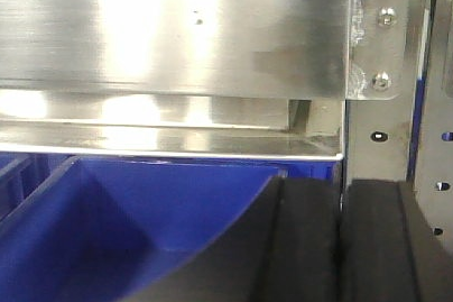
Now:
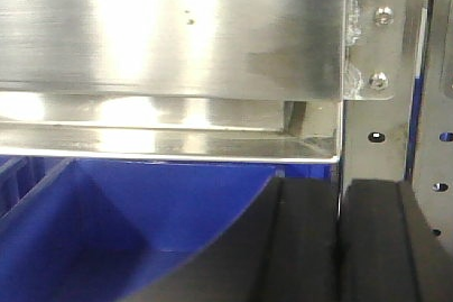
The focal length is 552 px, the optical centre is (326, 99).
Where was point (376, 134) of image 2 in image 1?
[378, 133]
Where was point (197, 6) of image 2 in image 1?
[203, 6]
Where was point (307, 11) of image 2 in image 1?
[313, 12]
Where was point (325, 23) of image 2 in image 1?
[330, 23]
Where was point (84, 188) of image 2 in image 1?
[88, 187]
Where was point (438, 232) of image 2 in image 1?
[440, 232]
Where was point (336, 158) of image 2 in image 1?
[341, 156]
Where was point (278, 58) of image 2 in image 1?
[284, 58]
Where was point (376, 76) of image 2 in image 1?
[379, 76]
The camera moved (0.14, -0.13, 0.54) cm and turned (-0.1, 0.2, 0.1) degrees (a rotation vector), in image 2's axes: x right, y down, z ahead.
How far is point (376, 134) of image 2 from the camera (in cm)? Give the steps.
In image 1: (378, 133)
Lens distortion: small
Corrected for the turn = (378, 133) rotated by (0.1, -0.2, -0.1) degrees = (376, 132)
Disparity in y = 132 - 134 = -2 px, too small to triangulate
Depth ≈ 41.8 cm
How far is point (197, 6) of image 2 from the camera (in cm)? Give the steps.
In image 1: (203, 6)
Lens distortion: small
Corrected for the turn = (203, 6) rotated by (0.1, -0.2, -0.1) degrees = (201, 5)
Disparity in x = 201 - 197 = 4 px, too small to triangulate
Depth ≈ 23.1 cm
